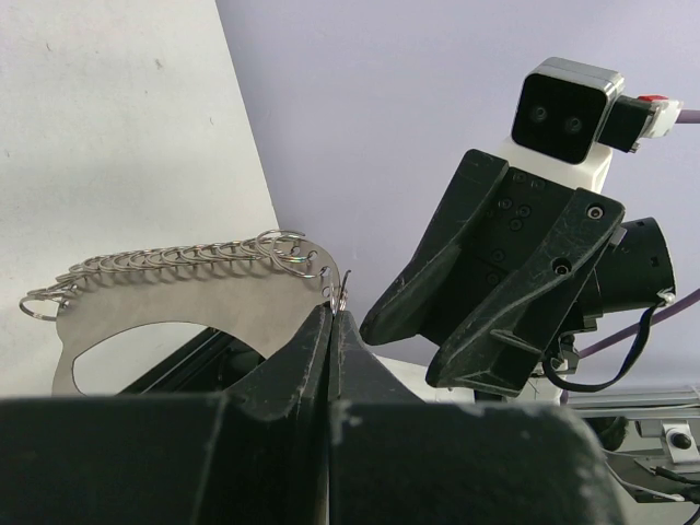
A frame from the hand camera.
From where the picture was taken, point <479, 170> is about 21.4 centimetres away.
From where the picture was taken, point <337, 130> is about 70.5 centimetres away.
From where the picture was taken, point <143, 41> is about 49.1 centimetres away.
From where the picture was taken, point <662, 119> is about 20.1 centimetres away.
From where the picture was taken, point <326, 331> is about 11.8 centimetres away.
